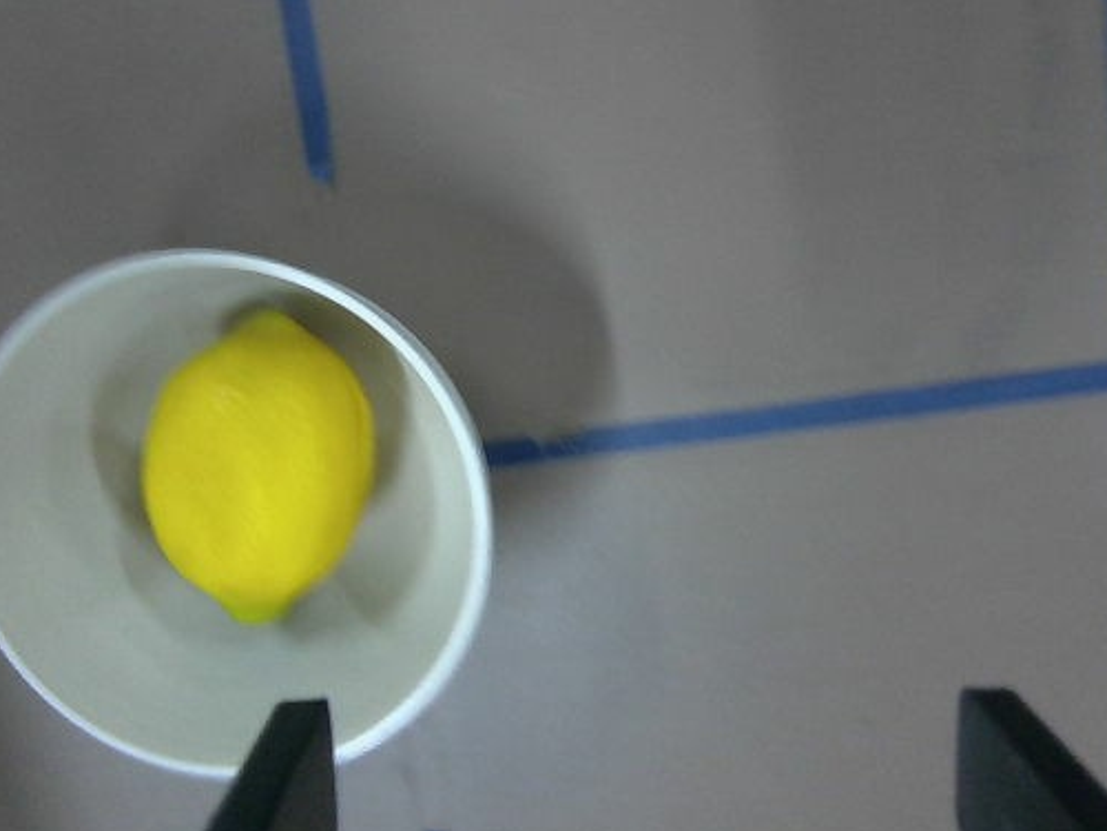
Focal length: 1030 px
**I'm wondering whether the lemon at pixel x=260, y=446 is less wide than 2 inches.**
Nope.

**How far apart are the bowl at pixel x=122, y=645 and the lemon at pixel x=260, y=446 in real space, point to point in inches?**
3

